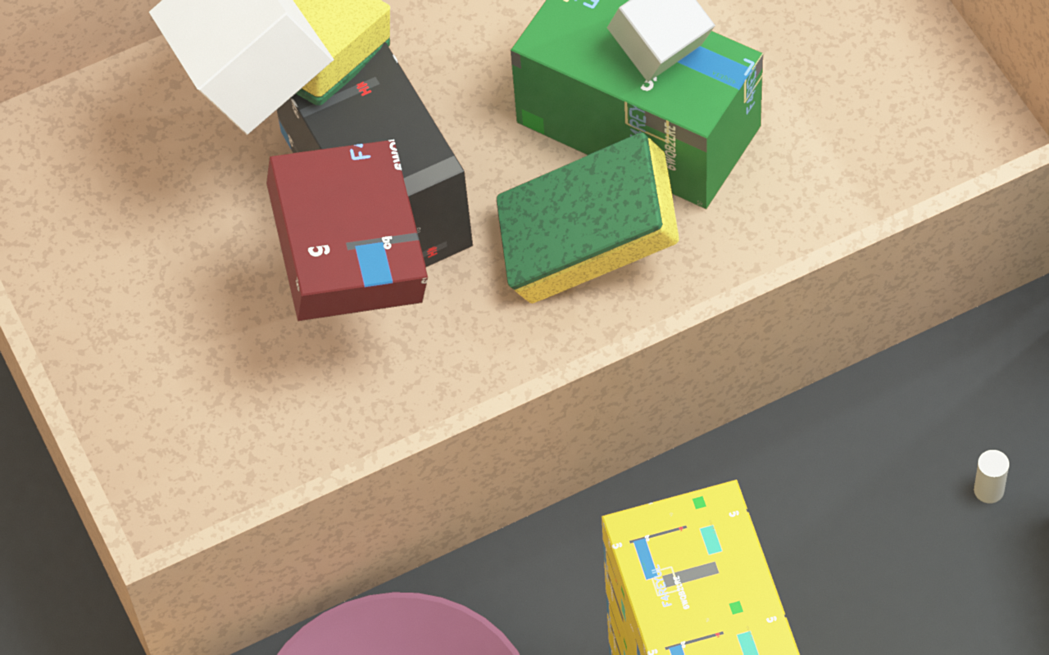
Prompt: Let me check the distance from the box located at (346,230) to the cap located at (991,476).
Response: 0.4 metres.

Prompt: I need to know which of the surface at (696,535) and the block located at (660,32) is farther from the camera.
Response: The block located at (660,32).

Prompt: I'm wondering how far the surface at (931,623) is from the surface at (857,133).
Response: 0.3 metres.

